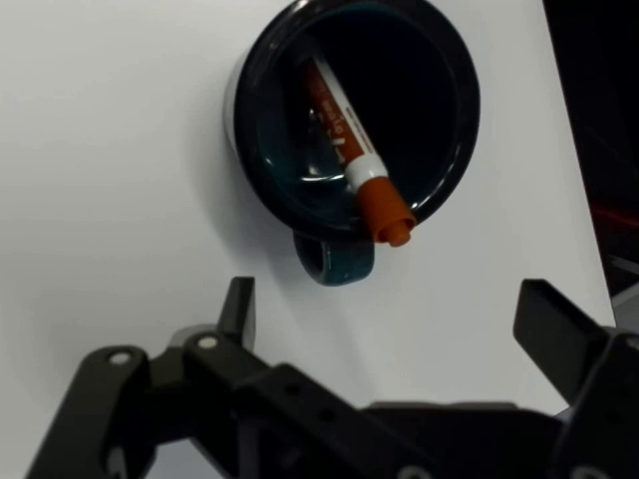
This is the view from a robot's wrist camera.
Query: Of the two, the spot at (451, 223) and the marker at (351, 140), which is closest to the camera?
Result: The marker at (351, 140).
Query: What is the distance between the camera and the spot at (257, 382)?
Result: 3.6 in.
Query: Report the point-to-point distance between the spot at (89, 226) and the marker at (351, 140).
Result: 6.1 in.
